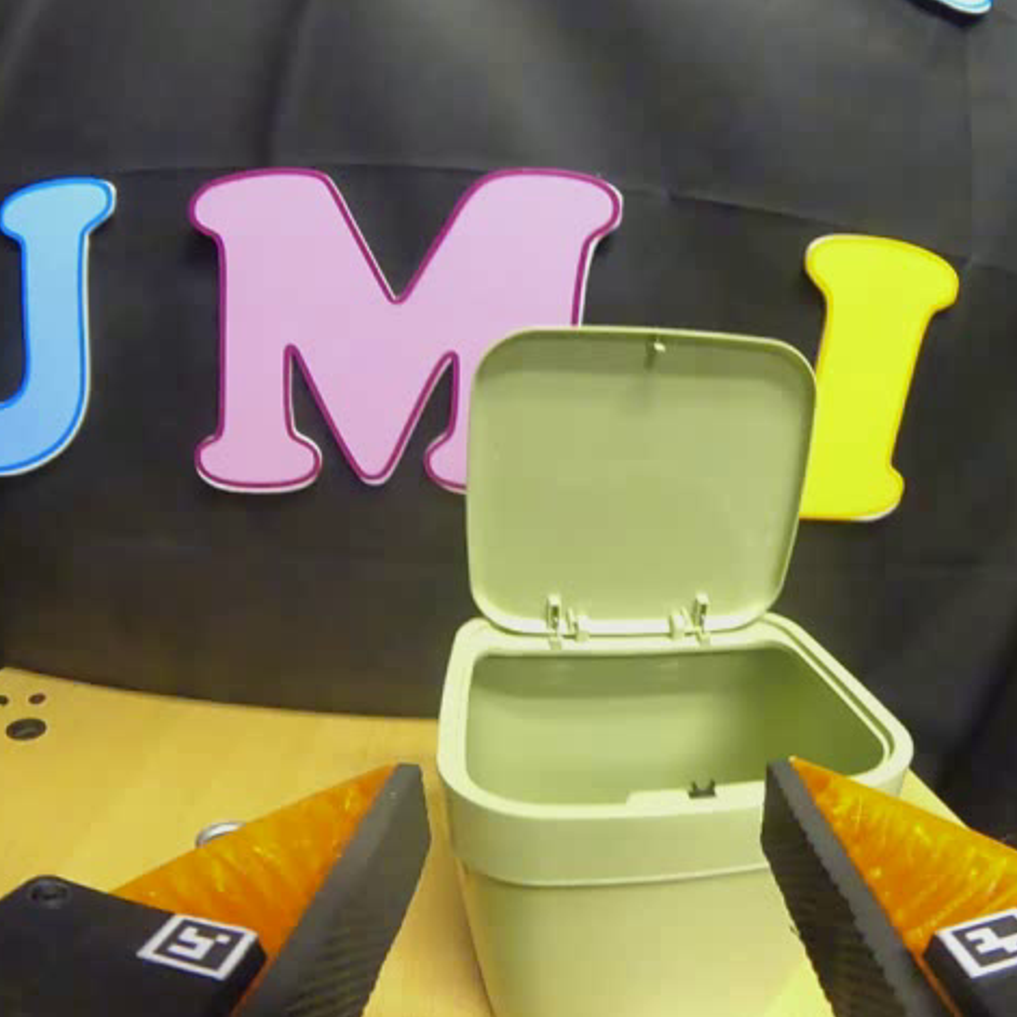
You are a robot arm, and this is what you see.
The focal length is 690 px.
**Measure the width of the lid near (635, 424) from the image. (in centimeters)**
The lid near (635, 424): about 18.9 centimeters.

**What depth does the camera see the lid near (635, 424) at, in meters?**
Looks like 0.365 meters.

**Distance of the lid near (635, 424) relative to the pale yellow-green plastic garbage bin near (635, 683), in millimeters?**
Close to 193 millimeters.

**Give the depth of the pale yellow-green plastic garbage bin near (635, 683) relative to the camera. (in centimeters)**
Roughly 43.1 centimeters.

